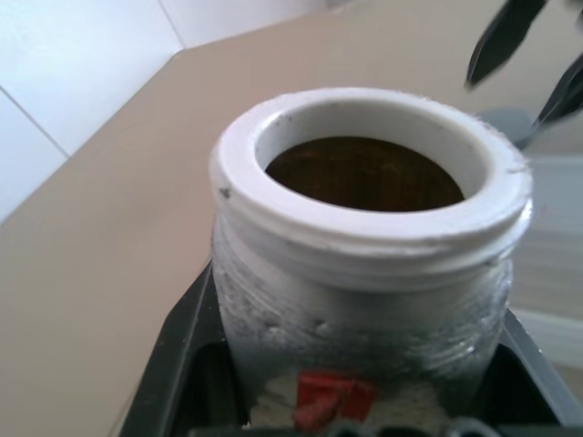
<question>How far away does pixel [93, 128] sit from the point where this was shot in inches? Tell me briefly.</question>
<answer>It's 27.7 in away.</answer>
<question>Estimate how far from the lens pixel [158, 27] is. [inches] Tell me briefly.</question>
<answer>It's about 31.9 in away.</answer>
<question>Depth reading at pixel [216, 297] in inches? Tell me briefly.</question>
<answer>Roughly 2.7 in.</answer>
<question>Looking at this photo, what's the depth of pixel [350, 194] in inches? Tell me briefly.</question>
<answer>It's 2.8 in away.</answer>
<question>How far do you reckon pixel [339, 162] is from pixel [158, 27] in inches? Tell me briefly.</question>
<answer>~35.9 in</answer>
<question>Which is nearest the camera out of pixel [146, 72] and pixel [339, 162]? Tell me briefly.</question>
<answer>Pixel [339, 162], by the look of it.</answer>
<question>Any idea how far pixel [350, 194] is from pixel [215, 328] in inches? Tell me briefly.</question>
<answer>About 1.4 in.</answer>
